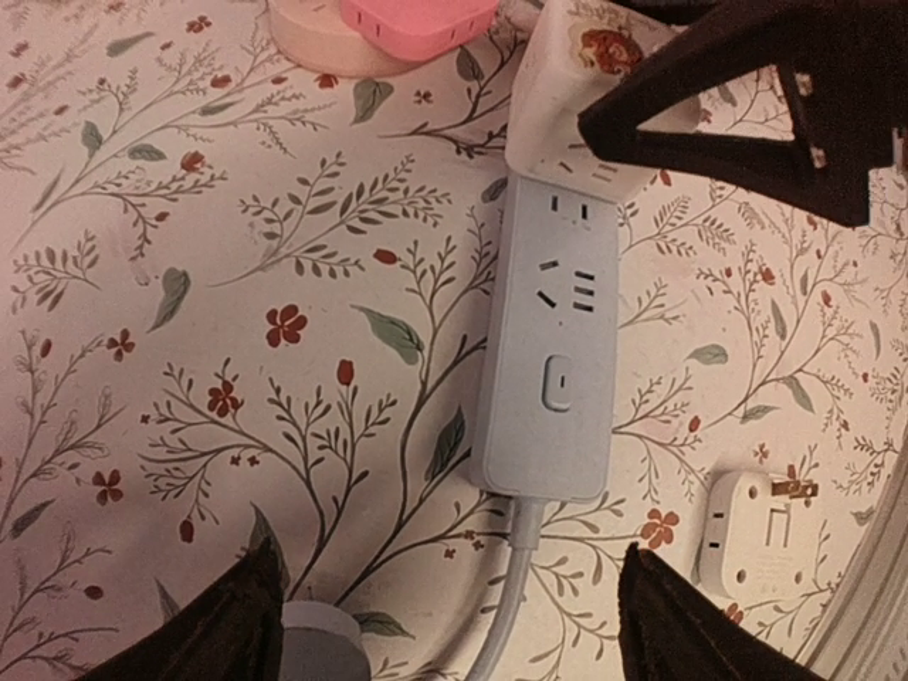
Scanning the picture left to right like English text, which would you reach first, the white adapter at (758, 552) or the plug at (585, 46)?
the plug
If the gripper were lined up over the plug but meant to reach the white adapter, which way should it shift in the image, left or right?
right
